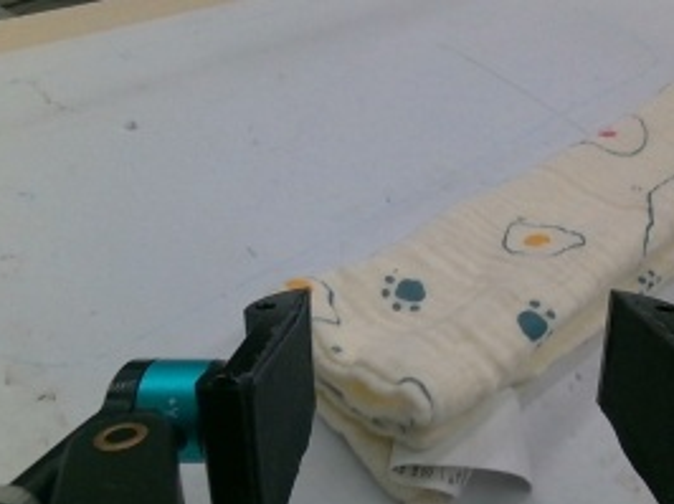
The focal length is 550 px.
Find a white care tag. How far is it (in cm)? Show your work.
Position in the image: (485, 449)
Edges: (391, 458), (523, 436)
Size in pixels = sqrt((523 - 391)**2 + (458 - 436)**2) = 134 px
Real size ~ 4.2 cm
Distance from the camera = focal length * real size / size in pixels = 550 * 4.2 / 134 = 17.2 cm
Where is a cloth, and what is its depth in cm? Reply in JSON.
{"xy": [447, 317], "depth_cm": 17.0}
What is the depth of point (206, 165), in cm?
24.7
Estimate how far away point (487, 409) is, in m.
0.166
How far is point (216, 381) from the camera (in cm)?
7.3
